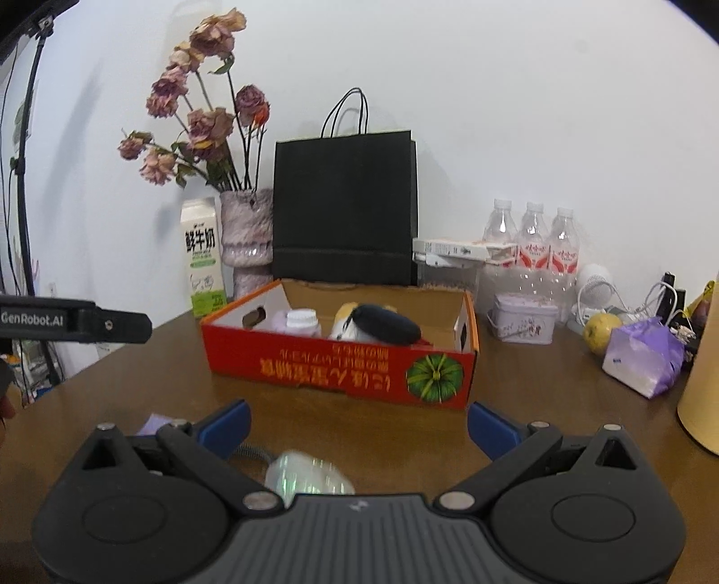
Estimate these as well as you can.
[INFO] estimated depth of point 423,219: 0.609 metres.
[INFO] estimated depth of point 263,197: 0.563 metres.
[INFO] estimated depth of point 307,69: 0.548 metres.
[INFO] estimated depth of point 120,418: 0.299 metres.
[INFO] estimated depth of point 175,247: 0.780 metres.
[INFO] estimated depth of point 368,455: 0.277 metres.
